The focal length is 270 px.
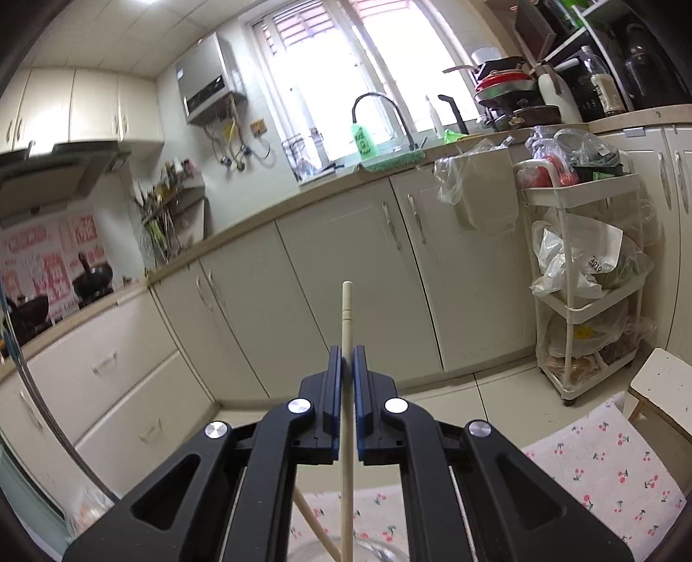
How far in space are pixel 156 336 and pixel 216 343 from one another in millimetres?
316

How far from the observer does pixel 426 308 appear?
80.5 cm

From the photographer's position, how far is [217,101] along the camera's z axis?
1020mm

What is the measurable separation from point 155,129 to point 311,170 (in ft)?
3.970

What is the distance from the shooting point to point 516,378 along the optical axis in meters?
0.770

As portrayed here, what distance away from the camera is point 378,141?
4.028ft

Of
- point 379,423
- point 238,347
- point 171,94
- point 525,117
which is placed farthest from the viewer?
point 171,94

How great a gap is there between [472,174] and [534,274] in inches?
13.47

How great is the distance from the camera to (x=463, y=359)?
0.853 m

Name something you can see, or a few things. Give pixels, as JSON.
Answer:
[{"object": "white stool", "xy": [662, 389]}, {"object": "pale wooden chopstick", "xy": [346, 311]}, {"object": "white trolley", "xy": [583, 311]}]

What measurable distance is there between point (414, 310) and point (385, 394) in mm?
752

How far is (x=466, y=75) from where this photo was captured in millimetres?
981

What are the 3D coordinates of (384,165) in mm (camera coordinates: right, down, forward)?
(101, -343, 674)

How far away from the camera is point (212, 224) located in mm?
1422

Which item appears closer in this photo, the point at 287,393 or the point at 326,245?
the point at 326,245

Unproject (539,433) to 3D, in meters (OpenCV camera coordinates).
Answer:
(0.544, 0.411, 0.526)

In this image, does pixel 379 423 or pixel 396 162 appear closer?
pixel 379 423

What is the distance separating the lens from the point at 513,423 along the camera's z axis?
2.002ft
